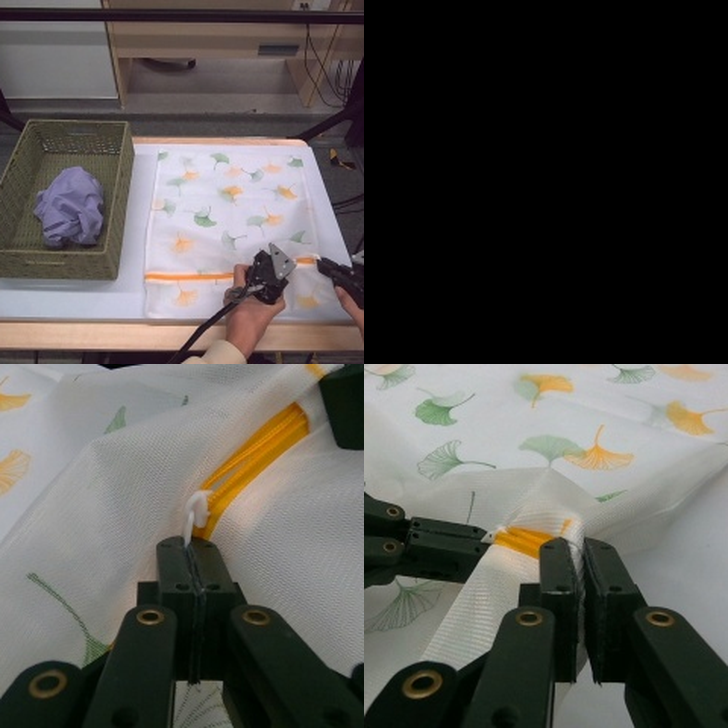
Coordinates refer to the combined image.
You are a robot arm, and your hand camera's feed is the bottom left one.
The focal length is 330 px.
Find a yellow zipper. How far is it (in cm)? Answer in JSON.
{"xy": [252, 458], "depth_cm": 10.6}
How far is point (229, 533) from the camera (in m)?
0.107
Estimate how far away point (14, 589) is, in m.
0.099
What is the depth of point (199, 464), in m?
0.104
